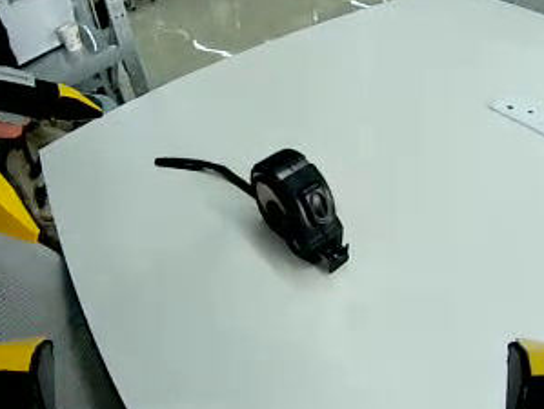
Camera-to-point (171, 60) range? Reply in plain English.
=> It's 272.3 cm away.
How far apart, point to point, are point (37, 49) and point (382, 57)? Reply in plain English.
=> Somewhere around 109.4 cm.
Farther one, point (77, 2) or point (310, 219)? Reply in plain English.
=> Farther: point (77, 2)
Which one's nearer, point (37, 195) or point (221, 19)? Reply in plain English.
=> Closer: point (37, 195)
